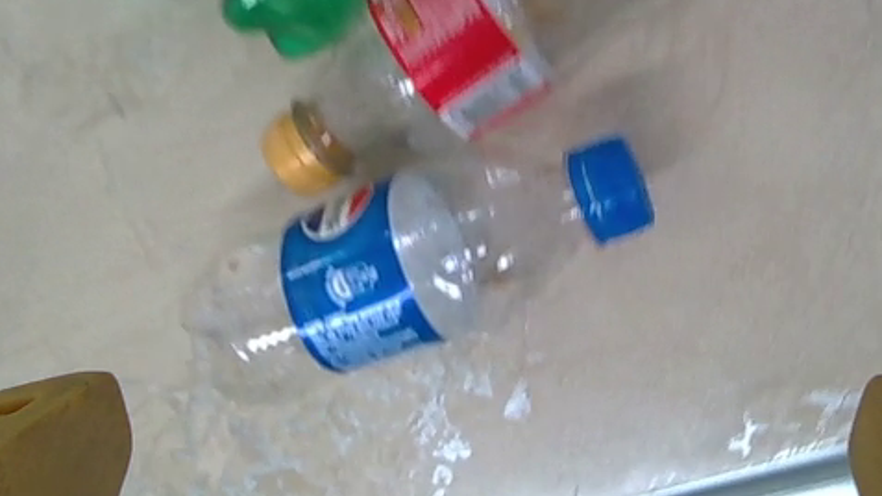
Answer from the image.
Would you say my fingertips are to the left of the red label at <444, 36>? No.
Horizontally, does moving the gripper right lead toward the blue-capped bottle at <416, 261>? No.
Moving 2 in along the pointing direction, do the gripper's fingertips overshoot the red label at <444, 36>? No.
